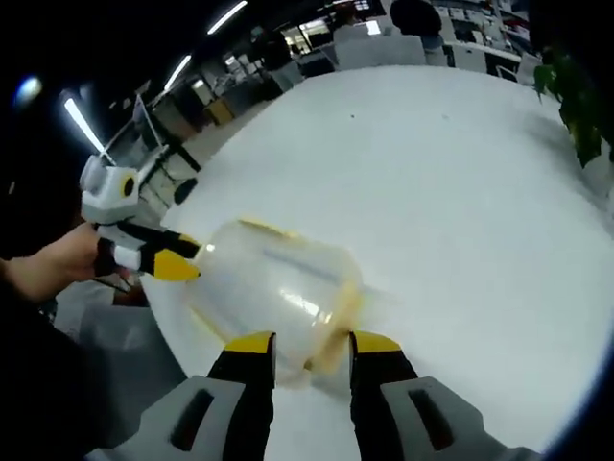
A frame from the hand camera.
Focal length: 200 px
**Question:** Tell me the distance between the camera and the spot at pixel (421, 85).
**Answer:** roughly 16.1 in

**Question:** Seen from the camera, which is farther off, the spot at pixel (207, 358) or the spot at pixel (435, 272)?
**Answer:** the spot at pixel (207, 358)

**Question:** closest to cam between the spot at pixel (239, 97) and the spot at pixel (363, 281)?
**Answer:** the spot at pixel (363, 281)

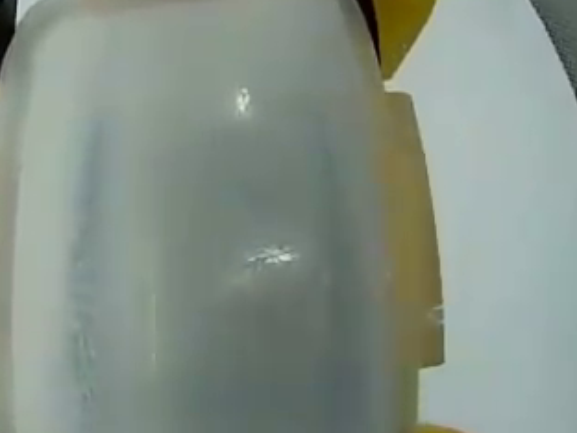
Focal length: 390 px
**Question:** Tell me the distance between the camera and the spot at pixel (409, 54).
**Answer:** roughly 7.1 in

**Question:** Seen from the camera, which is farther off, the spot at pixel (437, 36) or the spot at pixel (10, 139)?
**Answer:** the spot at pixel (437, 36)

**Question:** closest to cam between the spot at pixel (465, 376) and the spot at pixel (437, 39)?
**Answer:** the spot at pixel (465, 376)

